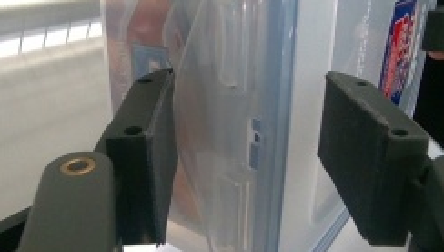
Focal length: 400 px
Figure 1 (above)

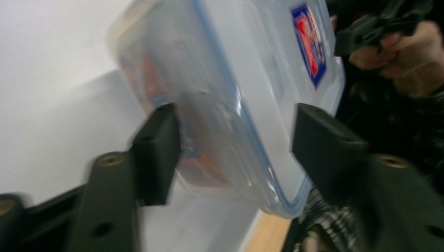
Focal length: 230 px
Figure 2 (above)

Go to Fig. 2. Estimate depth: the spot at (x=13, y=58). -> 0.112 m
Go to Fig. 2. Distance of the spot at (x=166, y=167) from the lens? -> 0.079 m
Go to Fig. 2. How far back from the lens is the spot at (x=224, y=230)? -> 0.150 m
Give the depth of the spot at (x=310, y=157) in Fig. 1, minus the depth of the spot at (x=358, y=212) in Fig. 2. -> 0.082 m
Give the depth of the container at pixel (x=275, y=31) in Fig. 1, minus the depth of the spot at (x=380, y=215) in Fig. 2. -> 0.042 m
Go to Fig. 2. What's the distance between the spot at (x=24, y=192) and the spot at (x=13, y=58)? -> 0.067 m
